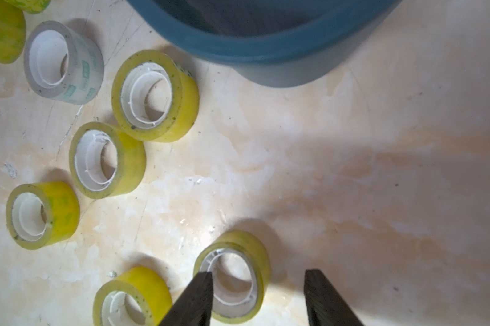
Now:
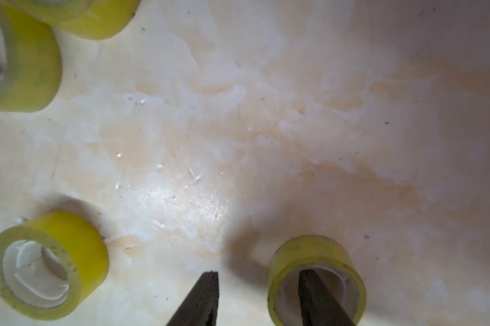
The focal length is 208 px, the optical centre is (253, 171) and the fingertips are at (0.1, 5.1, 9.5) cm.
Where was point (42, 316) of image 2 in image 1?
out of view
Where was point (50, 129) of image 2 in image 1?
[136, 204]
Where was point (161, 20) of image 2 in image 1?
[211, 125]
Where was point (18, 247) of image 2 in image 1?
[112, 296]
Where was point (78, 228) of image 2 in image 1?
[152, 281]
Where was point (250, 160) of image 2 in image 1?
[281, 221]
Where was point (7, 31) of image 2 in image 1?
[119, 147]
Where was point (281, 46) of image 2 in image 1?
[298, 133]
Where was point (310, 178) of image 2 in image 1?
[335, 234]
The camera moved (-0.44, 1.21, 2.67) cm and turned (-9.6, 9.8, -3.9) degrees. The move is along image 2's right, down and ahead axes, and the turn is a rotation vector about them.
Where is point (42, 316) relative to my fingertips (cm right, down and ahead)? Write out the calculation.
Same point in image 1: out of view, so can't triangulate
Estimated depth ≈ 10.2 cm
Right of the camera ≈ -10.4 cm
Down from the camera ≈ 6.7 cm
From the fingertips = (right, down, depth) - fingertips = (-10.4, 6.7, 10.2) - (0.1, 5.1, 9.5) = (-10.5, 1.6, 0.7) cm
Between the fingers? no
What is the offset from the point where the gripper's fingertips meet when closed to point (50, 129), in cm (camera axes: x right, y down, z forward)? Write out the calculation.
Same point in image 1: (136, 204)
Lens distortion: small
With the camera's turn undone = (136, 204) rotated by (9.6, -9.8, 3.9) degrees = (84, 160)
Disparity in x = 84 - 50 = 34 px
Pixels from centre = 84 - 253 = -169 px
Depth = (focal length · move right - pixels from centre · move ahead) / disparity = (208 · (-0.44) - (-169) · 2.67) / 34 = (-91.52 - (-451.23)) / 34 = 359.71 / 34 = 10.6 cm
Right of the camera ≈ -10.4 cm
Down from the camera ≈ -2.0 cm
From the fingertips = (right, down, depth) - fingertips = (-10.4, -2.0, 10.6) - (0.1, 5.1, 9.5) = (-10.5, -7.1, 1.1) cm
Between the fingers? no
